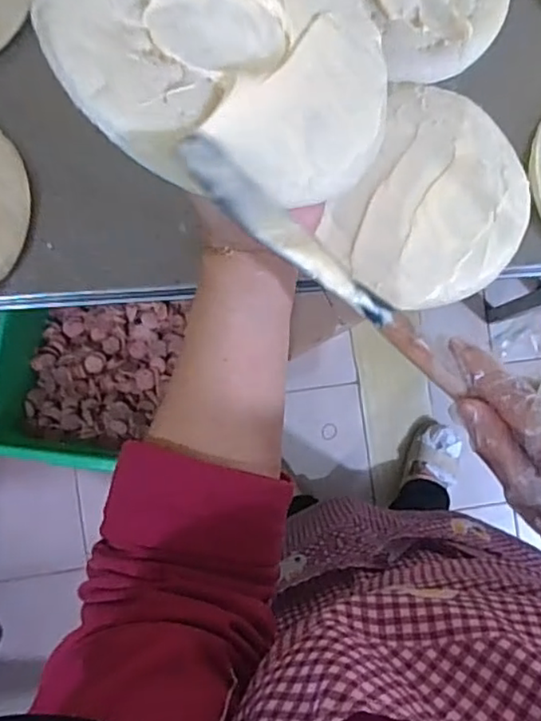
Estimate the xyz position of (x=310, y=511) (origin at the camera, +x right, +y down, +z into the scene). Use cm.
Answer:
(5.8, 20.8, 84.9)

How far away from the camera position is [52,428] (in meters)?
0.951

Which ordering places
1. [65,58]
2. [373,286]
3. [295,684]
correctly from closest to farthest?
1. [295,684]
2. [65,58]
3. [373,286]

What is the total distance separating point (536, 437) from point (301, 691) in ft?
0.542

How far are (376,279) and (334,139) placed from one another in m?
0.202

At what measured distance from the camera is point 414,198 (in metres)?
0.541

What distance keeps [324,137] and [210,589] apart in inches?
9.58

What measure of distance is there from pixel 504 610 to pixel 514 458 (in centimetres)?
8.1

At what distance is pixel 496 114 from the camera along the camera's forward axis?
56.5 centimetres

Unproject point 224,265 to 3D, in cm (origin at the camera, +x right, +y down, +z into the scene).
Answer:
(-2.3, -5.1, 34.5)

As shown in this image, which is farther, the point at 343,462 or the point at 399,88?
the point at 343,462

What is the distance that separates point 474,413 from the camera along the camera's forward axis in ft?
1.024

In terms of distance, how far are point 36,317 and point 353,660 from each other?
0.884m

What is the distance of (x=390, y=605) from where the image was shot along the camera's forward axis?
0.249m

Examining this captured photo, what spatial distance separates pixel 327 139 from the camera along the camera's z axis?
0.341m

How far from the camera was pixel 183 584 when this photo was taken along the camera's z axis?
0.311 metres

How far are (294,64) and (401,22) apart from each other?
275 millimetres

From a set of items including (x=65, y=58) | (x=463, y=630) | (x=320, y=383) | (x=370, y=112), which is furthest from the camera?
(x=320, y=383)

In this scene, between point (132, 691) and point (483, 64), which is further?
point (483, 64)

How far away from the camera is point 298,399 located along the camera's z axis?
131.6 centimetres

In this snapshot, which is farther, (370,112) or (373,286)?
(373,286)

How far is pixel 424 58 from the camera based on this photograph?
1.820 ft

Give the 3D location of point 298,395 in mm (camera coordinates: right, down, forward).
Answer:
(63, 76, 1315)
